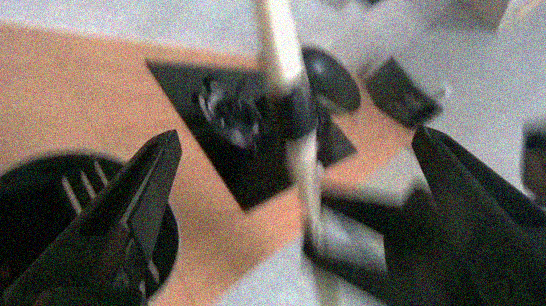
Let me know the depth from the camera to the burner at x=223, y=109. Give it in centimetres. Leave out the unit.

69.0

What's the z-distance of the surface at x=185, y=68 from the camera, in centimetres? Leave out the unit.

74.8

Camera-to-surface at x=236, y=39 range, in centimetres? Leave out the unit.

92.5

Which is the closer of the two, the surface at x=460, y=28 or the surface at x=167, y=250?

surface at x=167, y=250

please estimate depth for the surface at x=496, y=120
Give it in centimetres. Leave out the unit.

172.4

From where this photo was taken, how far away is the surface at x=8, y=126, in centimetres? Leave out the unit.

41.3

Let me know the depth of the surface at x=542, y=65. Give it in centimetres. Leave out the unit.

158.2

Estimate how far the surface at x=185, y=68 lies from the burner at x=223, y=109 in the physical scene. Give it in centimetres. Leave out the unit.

15.6

